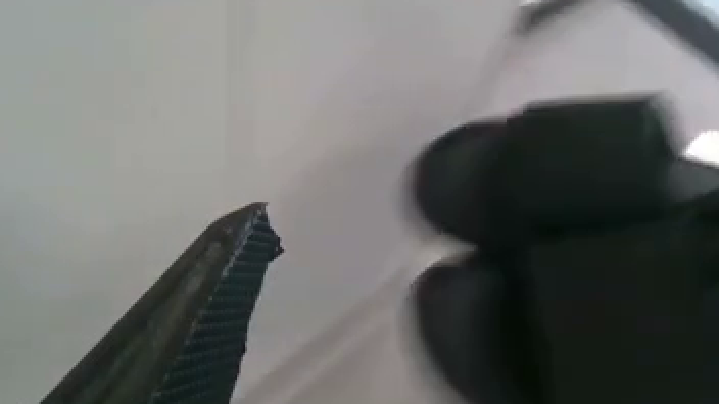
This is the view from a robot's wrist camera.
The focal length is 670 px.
| range to the spot at [319, 78] | 341 mm |
| the spot at [137, 211] depth estimate | 291 mm |
| depth reading for the spot at [697, 313] | 288 mm |
| the spot at [72, 72] to the spot at [319, 78] dist | 127 mm |
| camera-to-spot at [72, 72] distance | 240 mm |
| the spot at [295, 174] distance to camera | 365 mm |
| nearest to cam (the spot at [346, 229]|the spot at [703, 368]) | the spot at [703, 368] |
